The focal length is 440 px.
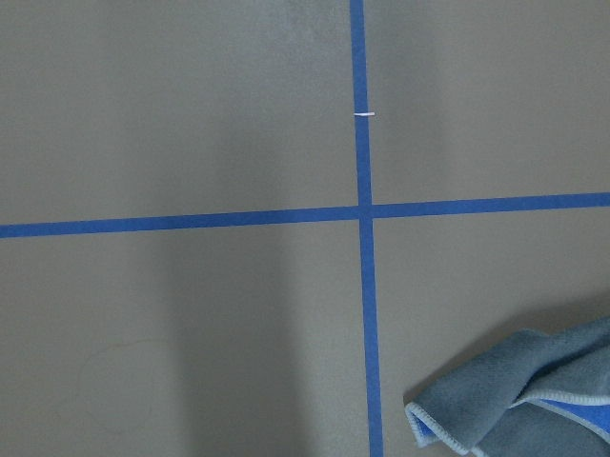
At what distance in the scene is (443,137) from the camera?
32.3 centimetres

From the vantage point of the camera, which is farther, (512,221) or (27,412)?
(27,412)

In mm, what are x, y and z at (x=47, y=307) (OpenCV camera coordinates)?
(-203, 64, 345)

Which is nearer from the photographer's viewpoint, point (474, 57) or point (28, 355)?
point (474, 57)

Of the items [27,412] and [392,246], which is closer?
[392,246]

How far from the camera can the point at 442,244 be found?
0.33m

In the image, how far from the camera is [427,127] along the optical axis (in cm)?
32.3

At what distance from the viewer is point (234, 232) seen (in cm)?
33.4

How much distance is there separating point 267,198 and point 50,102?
0.606ft

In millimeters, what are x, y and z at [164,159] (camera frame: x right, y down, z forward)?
(-108, -52, 336)

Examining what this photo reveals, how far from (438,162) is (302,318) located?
6.06 inches

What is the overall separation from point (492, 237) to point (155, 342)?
0.871 feet

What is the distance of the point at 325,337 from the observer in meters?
0.33

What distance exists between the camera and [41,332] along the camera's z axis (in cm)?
34.6

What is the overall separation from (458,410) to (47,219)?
1.112 ft

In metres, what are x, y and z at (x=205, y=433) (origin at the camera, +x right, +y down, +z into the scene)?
(-0.078, 0.159, 0.339)

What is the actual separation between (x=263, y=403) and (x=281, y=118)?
0.22 metres

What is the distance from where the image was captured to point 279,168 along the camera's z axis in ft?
1.08

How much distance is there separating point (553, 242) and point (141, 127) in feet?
1.04

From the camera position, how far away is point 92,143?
339 millimetres

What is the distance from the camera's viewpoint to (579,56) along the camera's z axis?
12.42 inches
